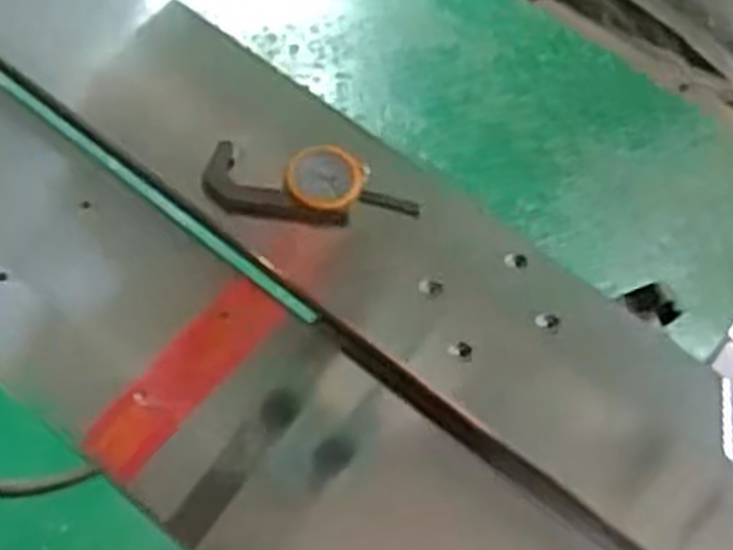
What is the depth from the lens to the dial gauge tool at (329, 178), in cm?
64.2
